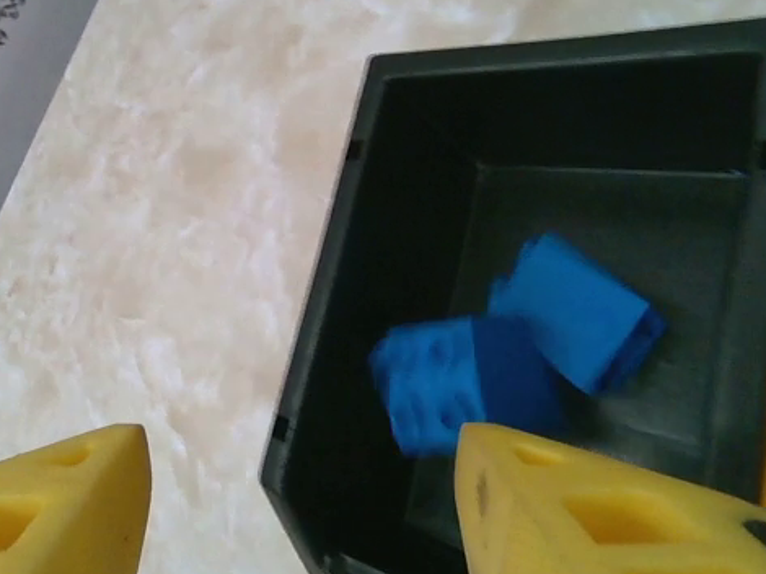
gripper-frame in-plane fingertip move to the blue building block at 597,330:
Right: 8.8 centimeters, then down: 4.0 centimeters.
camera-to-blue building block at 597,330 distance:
18.8 centimeters.
